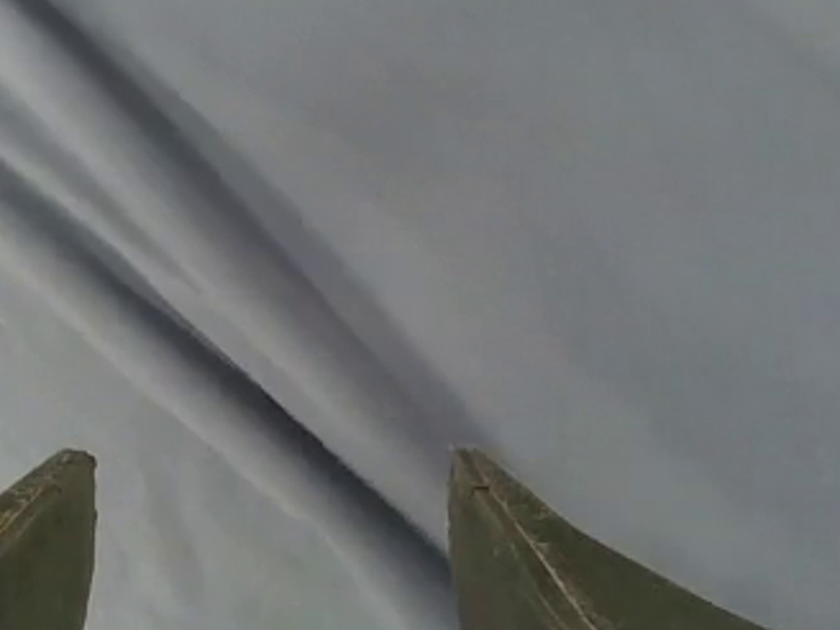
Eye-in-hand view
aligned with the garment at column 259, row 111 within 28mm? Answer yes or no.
Yes.
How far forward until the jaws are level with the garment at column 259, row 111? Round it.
Around 0.10m.
